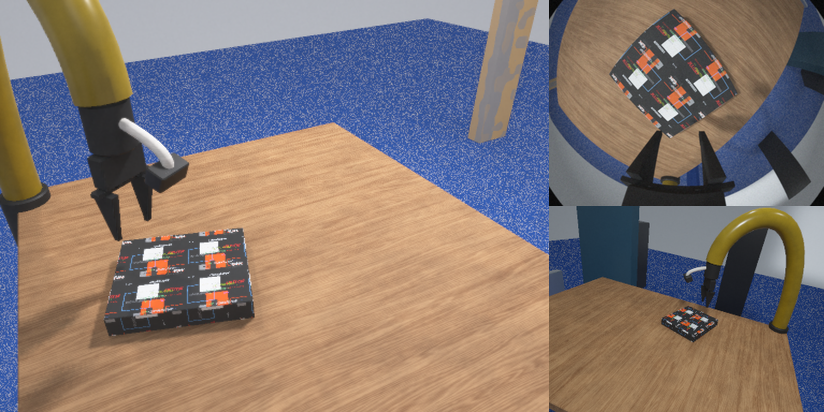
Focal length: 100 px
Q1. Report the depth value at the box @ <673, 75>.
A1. 15.8 cm

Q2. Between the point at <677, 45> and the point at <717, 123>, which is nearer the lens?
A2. the point at <677, 45>

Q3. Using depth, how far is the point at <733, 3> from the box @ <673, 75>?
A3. 21.3 cm

